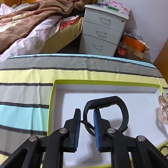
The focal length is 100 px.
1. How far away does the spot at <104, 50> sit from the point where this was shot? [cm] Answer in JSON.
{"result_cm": 96.2}
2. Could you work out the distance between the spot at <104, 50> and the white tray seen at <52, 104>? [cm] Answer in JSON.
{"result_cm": 93.0}
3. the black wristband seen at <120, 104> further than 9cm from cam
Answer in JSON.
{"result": true}
